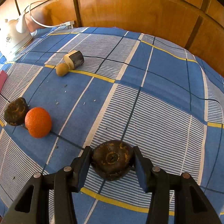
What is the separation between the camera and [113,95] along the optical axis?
151 mm

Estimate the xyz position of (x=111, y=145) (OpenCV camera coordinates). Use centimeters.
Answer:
(-0.1, 3.3, 10.2)

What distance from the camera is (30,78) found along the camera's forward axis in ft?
0.563

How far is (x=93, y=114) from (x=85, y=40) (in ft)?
0.699

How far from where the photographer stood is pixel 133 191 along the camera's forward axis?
9.6 cm

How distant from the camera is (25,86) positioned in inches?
6.42

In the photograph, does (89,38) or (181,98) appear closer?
(181,98)

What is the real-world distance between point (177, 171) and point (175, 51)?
10.99 inches

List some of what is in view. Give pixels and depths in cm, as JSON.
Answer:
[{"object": "small tan fruit", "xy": [61, 69], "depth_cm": 15.9}, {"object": "blue checked tablecloth", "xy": [165, 96], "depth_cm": 15.2}, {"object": "dark brown round fruit", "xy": [112, 160], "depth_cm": 9.4}]

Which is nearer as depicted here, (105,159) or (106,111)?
(105,159)

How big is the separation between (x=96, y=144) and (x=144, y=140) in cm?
5.9

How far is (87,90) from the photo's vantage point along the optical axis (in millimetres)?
155

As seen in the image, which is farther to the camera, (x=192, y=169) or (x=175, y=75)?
(x=175, y=75)

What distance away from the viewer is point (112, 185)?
0.100 metres

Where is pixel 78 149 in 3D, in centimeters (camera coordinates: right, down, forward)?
(-4.0, 4.5, 11.9)

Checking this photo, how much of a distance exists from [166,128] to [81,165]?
0.116 meters

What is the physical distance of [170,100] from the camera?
0.489 feet

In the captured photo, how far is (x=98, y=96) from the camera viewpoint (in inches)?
5.90
